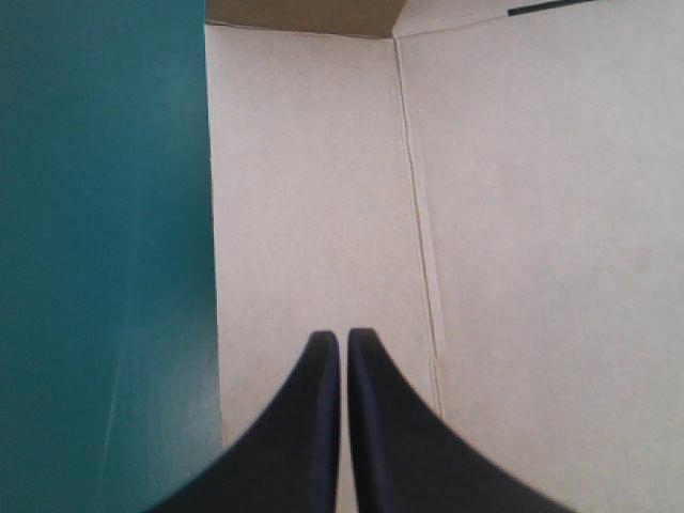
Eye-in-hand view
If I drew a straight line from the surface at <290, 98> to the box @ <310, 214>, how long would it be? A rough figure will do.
Close to 7 centimetres.

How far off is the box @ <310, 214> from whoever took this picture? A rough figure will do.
It's 28 centimetres away.

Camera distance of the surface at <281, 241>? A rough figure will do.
Roughly 28 centimetres from the viewpoint.

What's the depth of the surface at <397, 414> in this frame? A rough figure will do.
8 centimetres from the camera.

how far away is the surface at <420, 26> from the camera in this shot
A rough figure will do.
The camera is 28 centimetres from the surface at <420, 26>.

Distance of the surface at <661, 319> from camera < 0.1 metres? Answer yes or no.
No.

